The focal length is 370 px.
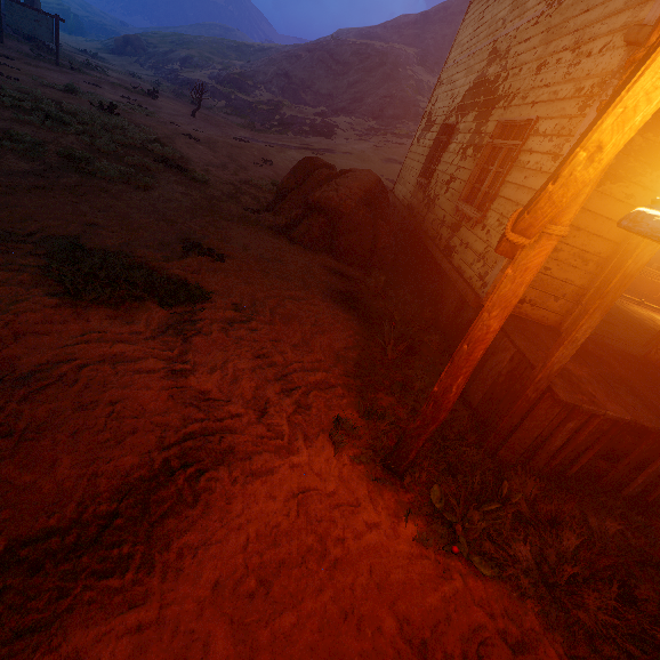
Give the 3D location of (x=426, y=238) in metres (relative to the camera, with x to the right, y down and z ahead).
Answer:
(2.05, -1.97, 7.81)

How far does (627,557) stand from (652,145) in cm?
418

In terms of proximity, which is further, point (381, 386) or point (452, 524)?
point (381, 386)

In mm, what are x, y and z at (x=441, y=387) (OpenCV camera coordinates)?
(826, 427, 2737)

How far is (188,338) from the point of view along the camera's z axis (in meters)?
3.82

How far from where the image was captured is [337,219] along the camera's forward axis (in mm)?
7582

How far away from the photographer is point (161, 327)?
3825 millimetres

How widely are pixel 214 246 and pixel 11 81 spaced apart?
1186cm

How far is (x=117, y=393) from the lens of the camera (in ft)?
9.49

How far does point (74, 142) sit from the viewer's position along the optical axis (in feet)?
28.0

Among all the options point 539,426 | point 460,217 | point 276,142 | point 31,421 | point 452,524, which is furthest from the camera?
point 276,142

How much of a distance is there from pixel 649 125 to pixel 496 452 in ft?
12.7

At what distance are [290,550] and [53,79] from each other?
2037cm

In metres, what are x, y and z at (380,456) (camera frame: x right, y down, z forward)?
(0.45, 1.11, 3.25)

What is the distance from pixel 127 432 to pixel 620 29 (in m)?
6.29

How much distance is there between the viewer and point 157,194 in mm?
7296

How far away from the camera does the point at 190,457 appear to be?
266 cm

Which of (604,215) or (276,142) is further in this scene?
(276,142)

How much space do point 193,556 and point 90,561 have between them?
52cm

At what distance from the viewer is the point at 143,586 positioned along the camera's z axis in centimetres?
193

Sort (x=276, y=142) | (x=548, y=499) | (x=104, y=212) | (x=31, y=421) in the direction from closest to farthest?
(x=31, y=421)
(x=548, y=499)
(x=104, y=212)
(x=276, y=142)

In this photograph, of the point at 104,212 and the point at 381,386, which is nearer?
the point at 381,386

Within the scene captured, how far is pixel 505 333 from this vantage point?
4.35 metres
